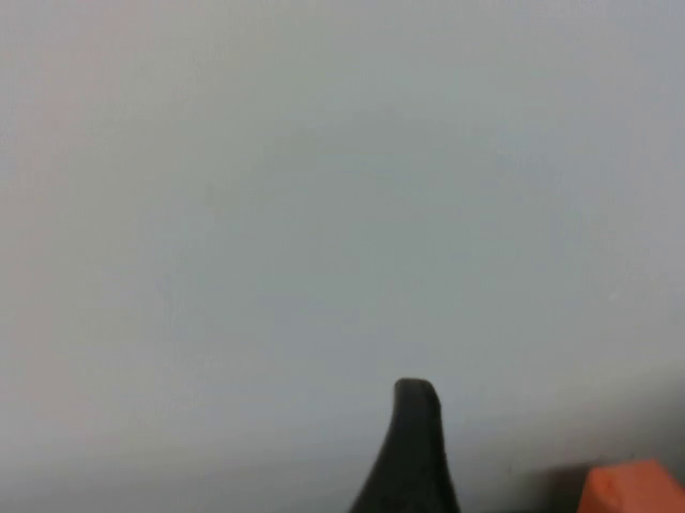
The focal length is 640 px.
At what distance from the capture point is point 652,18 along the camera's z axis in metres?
0.27

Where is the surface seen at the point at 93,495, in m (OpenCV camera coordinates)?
(-0.125, 0.118, 0.332)

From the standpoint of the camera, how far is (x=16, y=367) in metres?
0.29

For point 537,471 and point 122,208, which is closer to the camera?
point 122,208

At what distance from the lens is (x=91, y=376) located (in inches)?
11.86

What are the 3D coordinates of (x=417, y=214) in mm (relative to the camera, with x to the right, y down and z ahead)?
(36, -23, 294)

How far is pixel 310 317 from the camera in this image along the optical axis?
308 mm

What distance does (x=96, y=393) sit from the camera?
30.6 centimetres

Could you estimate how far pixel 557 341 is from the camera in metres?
0.34

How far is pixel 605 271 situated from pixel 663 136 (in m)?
0.07

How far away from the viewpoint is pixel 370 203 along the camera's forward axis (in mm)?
288

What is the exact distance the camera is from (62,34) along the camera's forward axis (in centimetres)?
24.1

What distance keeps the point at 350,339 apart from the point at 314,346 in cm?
1.8

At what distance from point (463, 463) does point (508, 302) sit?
0.10m

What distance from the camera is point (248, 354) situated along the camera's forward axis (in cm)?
31.1

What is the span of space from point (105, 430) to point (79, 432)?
1.2cm

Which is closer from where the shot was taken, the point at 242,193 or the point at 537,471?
the point at 242,193

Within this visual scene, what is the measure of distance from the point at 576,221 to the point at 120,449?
0.25 metres

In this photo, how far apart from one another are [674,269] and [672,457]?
5.27 inches

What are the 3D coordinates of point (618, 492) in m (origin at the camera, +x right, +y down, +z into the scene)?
(0.142, 0.115, 0.330)
